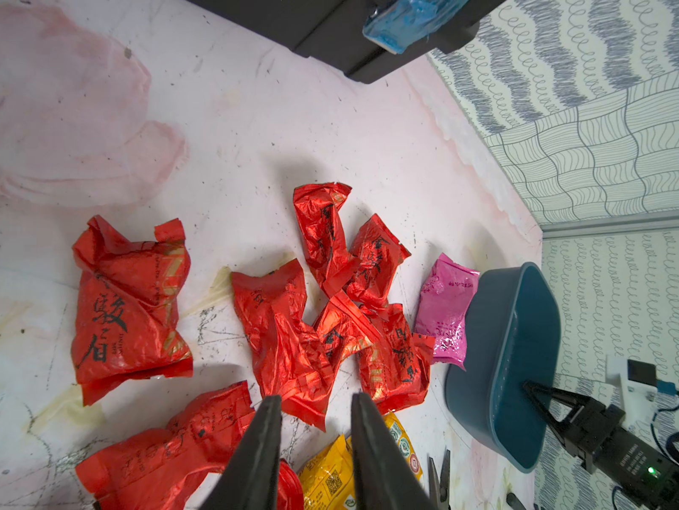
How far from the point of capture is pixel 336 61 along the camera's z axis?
27.7cm

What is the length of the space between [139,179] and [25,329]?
9.4 centimetres

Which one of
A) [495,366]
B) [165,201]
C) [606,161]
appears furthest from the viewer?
[606,161]

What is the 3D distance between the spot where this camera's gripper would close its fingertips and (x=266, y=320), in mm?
106

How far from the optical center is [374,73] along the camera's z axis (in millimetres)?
296

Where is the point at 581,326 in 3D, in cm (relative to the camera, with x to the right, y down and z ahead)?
(55.9, 15.4, 71.9)

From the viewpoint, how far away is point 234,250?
20.9 centimetres

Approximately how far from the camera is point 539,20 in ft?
1.29

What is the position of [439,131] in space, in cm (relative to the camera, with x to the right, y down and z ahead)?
(14.8, -17.3, 43.7)

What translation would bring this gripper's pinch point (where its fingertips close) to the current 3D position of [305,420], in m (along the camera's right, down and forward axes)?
(-0.019, 0.072, 0.129)

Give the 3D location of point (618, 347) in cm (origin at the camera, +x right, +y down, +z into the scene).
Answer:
(59.1, 18.2, 66.4)

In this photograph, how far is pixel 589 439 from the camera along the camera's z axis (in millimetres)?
390

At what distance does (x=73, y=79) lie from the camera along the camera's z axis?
0.15 m

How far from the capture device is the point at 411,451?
289mm

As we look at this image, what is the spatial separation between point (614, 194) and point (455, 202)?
0.46m

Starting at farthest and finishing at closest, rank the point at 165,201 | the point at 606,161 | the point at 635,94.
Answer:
the point at 606,161
the point at 635,94
the point at 165,201

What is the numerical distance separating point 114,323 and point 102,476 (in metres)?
0.07

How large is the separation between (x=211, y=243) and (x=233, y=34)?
157 millimetres

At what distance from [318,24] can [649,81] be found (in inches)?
19.98

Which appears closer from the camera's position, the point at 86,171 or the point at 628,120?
the point at 86,171

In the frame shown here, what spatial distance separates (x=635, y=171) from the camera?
589 millimetres

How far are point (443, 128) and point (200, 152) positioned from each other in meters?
0.38

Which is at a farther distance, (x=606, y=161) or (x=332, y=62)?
(x=606, y=161)

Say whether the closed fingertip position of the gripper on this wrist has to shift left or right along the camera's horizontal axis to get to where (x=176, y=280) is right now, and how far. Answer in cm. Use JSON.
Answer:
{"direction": "left", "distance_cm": 8.1}

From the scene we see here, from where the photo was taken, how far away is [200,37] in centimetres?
19.9

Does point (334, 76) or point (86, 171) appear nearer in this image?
point (86, 171)

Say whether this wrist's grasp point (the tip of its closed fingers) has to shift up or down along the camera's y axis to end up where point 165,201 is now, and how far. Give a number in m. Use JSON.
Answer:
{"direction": "up", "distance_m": 0.081}
